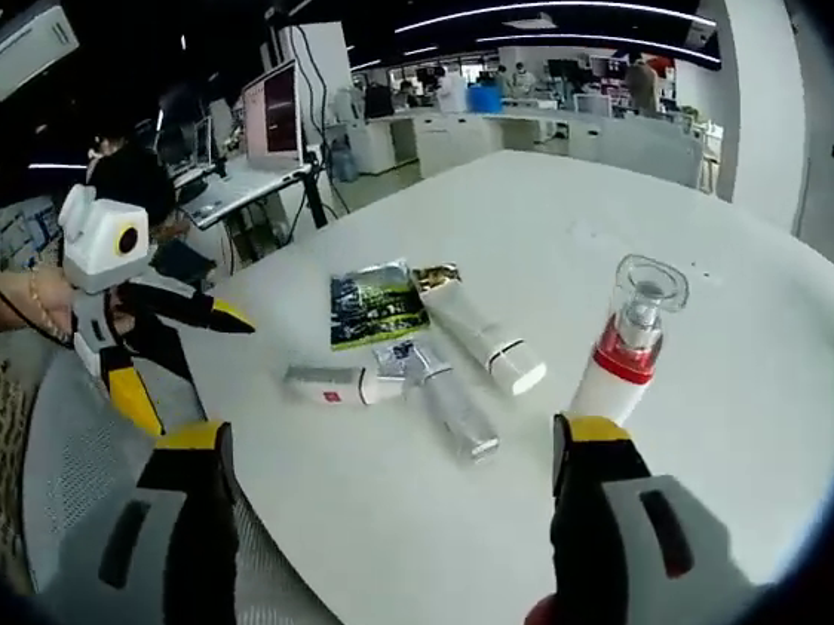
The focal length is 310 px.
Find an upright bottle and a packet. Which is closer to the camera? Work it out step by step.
Upright bottle: pixel (629, 337), depth ≈ 11.4 cm
Packet: pixel (374, 303), depth ≈ 39.7 cm
Compare the depths: 11.4 < 39.7
Closer to the camera: upright bottle
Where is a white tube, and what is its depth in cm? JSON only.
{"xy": [484, 337], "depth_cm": 28.4}
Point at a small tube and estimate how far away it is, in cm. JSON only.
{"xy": [333, 383], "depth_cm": 26.7}
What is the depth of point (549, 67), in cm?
357.1
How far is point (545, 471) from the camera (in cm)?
18.6
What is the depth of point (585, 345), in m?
0.278
